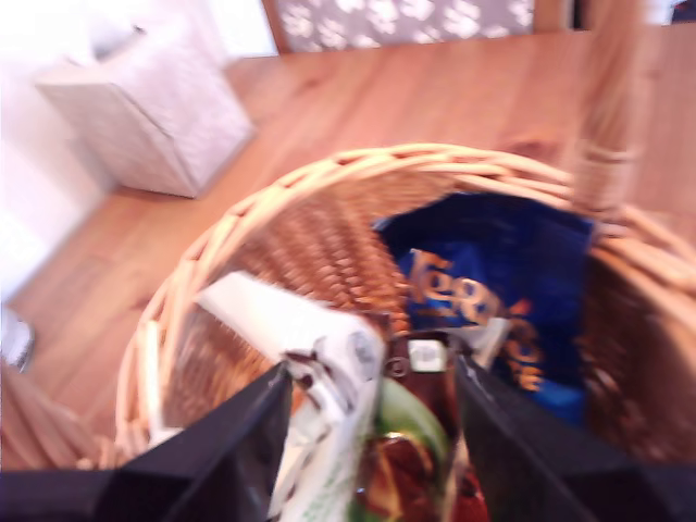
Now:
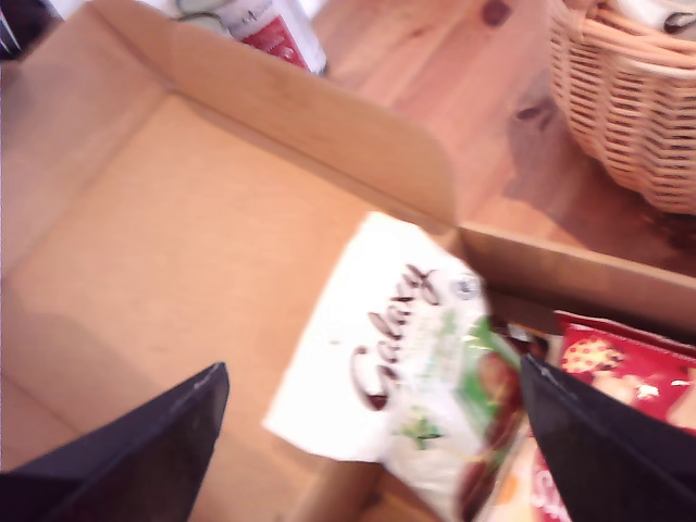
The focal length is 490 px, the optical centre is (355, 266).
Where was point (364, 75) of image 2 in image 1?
[68, 365]
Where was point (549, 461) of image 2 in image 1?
on the gripper
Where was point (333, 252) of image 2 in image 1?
out of view
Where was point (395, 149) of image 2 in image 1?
out of view
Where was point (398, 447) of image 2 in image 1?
out of view
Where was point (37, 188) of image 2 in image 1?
out of view
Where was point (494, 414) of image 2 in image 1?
out of view
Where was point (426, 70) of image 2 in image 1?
hidden
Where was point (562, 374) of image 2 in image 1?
on the gripper
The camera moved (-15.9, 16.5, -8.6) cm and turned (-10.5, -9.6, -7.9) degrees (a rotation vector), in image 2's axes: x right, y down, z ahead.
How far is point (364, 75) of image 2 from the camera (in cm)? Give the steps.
In image 1: (68, 365)
Lens distortion: small
Corrected for the turn = (68, 365) rotated by (10.5, 9.6, 7.9) degrees = (168, 239)
Disparity in x = 168 - 364 = -196 px
Pixels from centre = 168 - 355 = -187 px
Depth = (focal length × move right - pixels from centre × move ahead) / disparity = (490 × (-15.9) - (-187) × (-8.6)) / (-196) = (-7791 - 1608.2) / (-196) = -9399.2 / (-196) = 48.0 cm
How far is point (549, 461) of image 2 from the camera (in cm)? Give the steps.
In image 1: it moves with the camera, so can't triangulate
Estimated depth ≈ 11.6 cm
